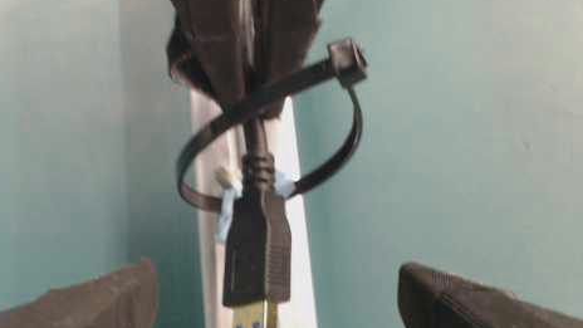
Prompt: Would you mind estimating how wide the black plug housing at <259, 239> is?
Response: Best guess: 0.6 in.

